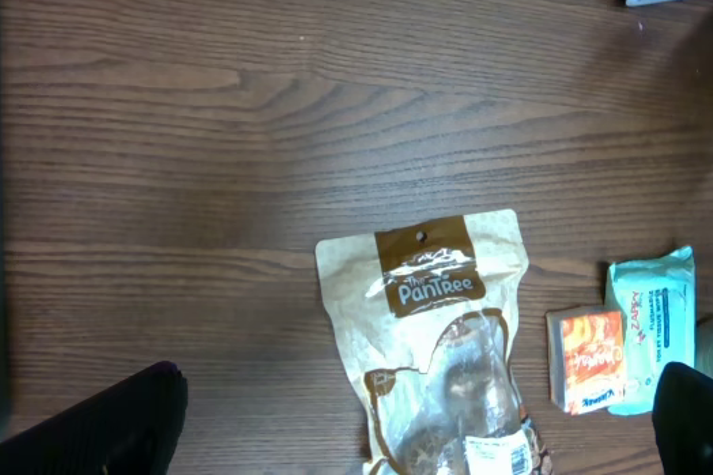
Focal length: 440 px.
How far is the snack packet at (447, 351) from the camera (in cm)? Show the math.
Real size ≈ 12.8 cm
Opposite edges: (345, 365), (512, 343)
Size in the image = √((512 - 345)² + (365 - 343)²) = 168 px
Distance from the camera = focal length × real size / size in the image = 440 × 12.8 / 168 = 33.5 cm
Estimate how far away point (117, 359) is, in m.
0.295
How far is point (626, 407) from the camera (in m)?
0.357
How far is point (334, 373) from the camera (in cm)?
32.4
